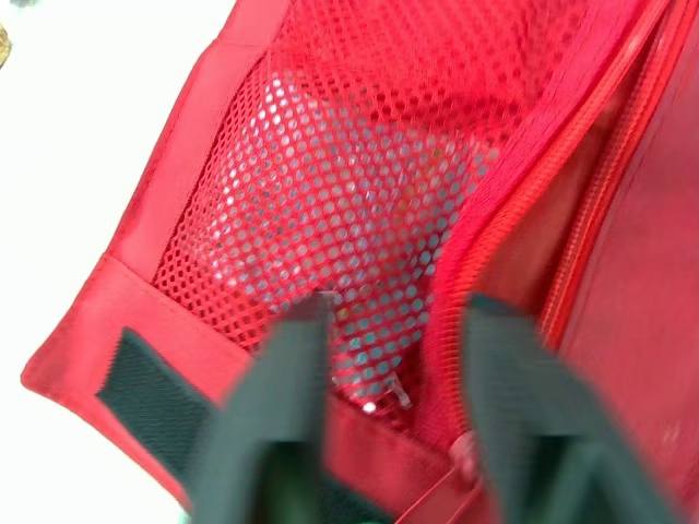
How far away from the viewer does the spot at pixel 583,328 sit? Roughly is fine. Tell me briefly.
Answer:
Looks like 9 cm.
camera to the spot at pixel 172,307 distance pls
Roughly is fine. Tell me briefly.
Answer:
Maybe 13 cm.
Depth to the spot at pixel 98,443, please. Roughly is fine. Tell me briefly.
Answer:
About 13 cm.
